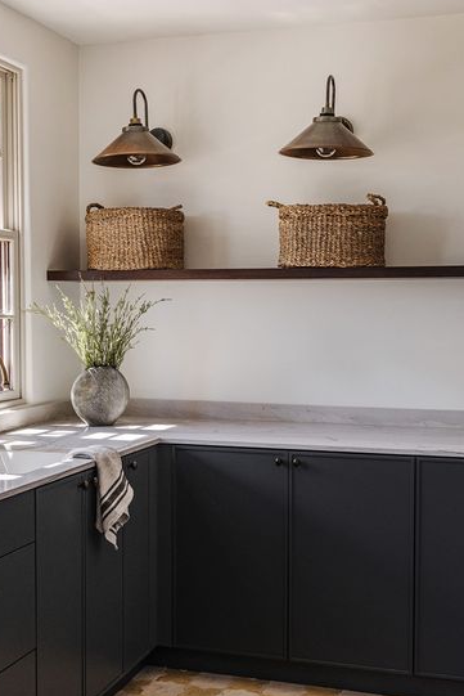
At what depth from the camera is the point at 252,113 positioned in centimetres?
416

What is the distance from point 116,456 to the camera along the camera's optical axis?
322cm

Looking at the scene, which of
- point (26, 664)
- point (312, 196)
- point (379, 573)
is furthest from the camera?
point (312, 196)

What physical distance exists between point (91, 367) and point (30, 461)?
2.45 feet

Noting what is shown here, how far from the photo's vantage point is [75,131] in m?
4.35

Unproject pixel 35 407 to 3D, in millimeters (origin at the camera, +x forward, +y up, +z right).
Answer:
(4017, -247, -821)

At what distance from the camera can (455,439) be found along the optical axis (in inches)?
143

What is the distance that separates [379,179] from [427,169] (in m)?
0.20

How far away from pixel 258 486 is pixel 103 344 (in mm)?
921

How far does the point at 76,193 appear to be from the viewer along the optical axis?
4372 mm

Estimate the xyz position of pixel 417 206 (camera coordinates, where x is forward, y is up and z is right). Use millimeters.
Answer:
(3981, 583, 763)

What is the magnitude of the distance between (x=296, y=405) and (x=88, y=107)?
1.65m

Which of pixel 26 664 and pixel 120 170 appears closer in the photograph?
pixel 26 664

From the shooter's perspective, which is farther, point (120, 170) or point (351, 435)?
point (120, 170)

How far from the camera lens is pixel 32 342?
13.2 ft

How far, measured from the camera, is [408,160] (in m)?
3.99

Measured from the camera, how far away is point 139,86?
14.1 ft

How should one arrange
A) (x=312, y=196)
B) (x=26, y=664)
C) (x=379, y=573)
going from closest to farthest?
(x=26, y=664) → (x=379, y=573) → (x=312, y=196)

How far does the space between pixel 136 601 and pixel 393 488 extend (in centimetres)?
102

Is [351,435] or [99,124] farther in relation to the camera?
[99,124]

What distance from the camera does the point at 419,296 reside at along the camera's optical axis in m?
3.98

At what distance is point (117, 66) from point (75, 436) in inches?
68.3

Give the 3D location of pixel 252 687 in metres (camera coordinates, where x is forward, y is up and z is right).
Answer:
(3.55, -1.25, 0.08)
